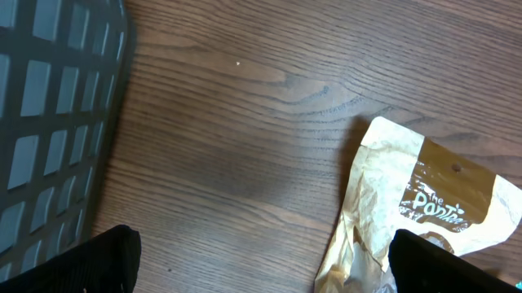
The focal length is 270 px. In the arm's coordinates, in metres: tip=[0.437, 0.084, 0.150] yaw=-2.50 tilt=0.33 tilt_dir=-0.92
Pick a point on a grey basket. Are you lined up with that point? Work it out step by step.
Grey basket: pixel (64, 36)
Going straight down, the gripper lands at: (261, 161)
Error right in the image ≈ -0.099 m
Error up in the image ≈ 0.084 m
Image right, in the arm's axes = (cos(yaw), sin(yaw)) = (cos(-2.50), sin(-2.50)) = (-0.801, -0.598)
Image up, in the arm's axes = (-sin(yaw), cos(yaw)) = (0.598, -0.801)
Move = error right × image right + error up × image up = -0.099 × (-0.801, -0.598) + 0.084 × (0.598, -0.801) = (0.130, -0.008) m
Target = tip + move = (0.437, 0.084) + (0.130, -0.008) = (0.567, 0.076) m
Length of the move = √(0.130² + (-0.008)²) = 0.130 m
Lined up (within 0.02 m)? 0.130 ≥ 0.02, so no
